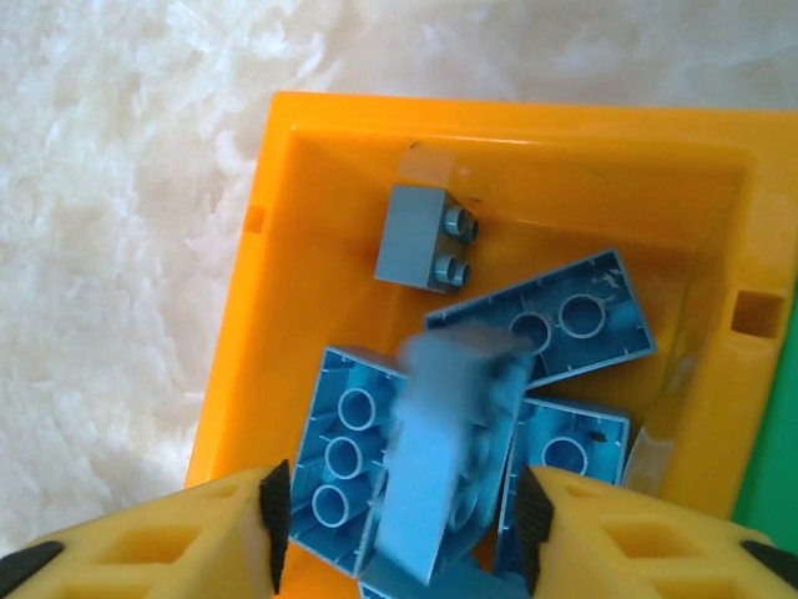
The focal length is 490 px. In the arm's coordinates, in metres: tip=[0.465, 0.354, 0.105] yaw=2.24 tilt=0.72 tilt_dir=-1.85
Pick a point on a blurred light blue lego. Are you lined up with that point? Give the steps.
Blurred light blue lego: at (443, 476)
Spot straight below the gripper: (466, 456)
Offset right in the image ≈ -0.006 m
Offset up in the image ≈ -0.006 m
Image right, in the arm's axes = (cos(yaw), sin(yaw)) = (cos(2.24), sin(2.24)) = (-0.620, 0.784)
Image up, in the arm's axes = (-sin(yaw), cos(yaw)) = (-0.784, -0.620)
Move = offset right * image right + offset up * image up = -0.006 * (-0.620, 0.784) + (-0.006) * (-0.784, -0.620) = (0.008, -0.001) m
Goal = tip + move = (0.465, 0.354) + (0.008, -0.001) = (0.473, 0.353) m
Distance to move = sqrt(0.008^2 + (-0.001)^2) = 0.008 m
Lined up (within 0.02 m)? 0.008 < 0.02, so yes
